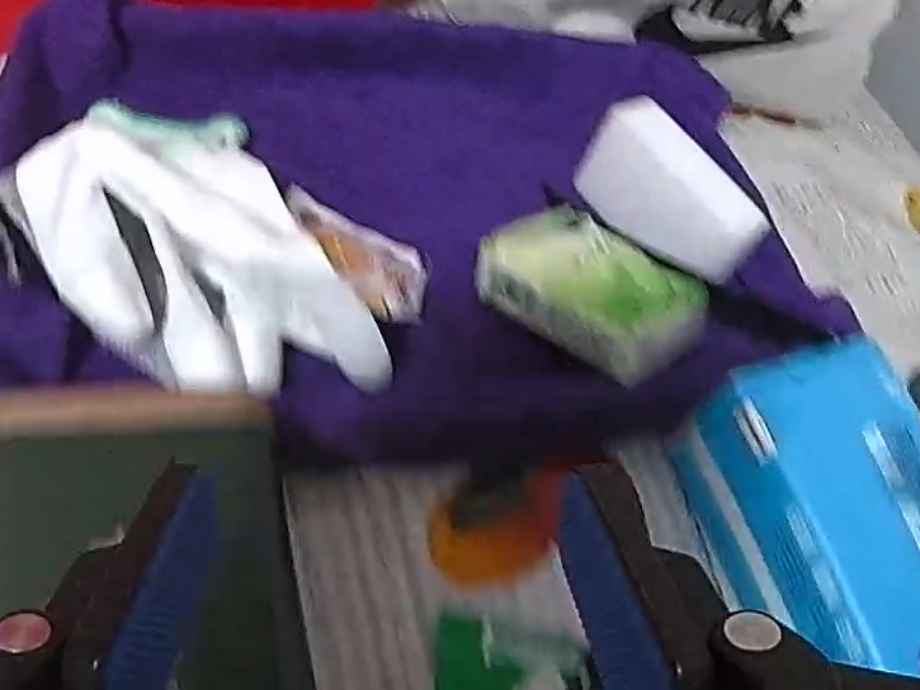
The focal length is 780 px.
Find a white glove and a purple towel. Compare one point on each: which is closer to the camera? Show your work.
White glove: at (169, 240), depth: about 24.3 cm
Purple towel: at (430, 131), depth: about 36.7 cm
Comparison: 24.3 < 36.7
Answer: white glove
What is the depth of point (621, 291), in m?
0.267
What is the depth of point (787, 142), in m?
0.448
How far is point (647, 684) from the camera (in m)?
0.073
